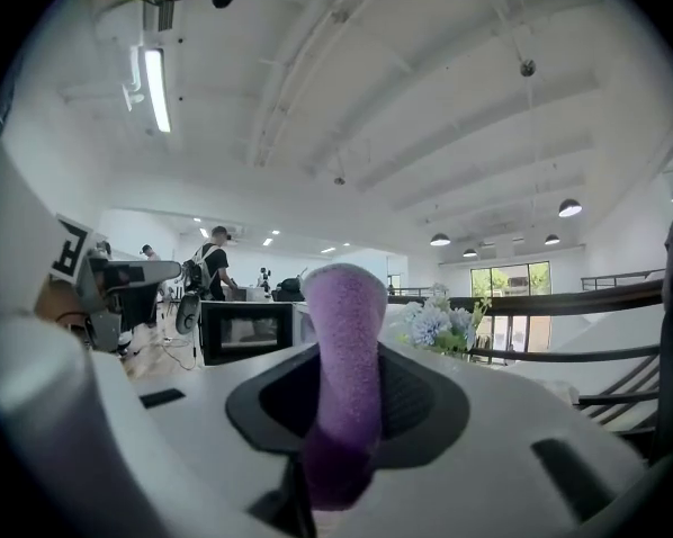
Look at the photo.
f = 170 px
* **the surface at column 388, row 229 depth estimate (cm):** 487
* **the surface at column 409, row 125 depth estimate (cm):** 212
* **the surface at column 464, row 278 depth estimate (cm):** 570
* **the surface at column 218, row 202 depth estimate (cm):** 264
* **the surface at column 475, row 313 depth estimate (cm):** 21
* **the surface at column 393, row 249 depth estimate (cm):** 495
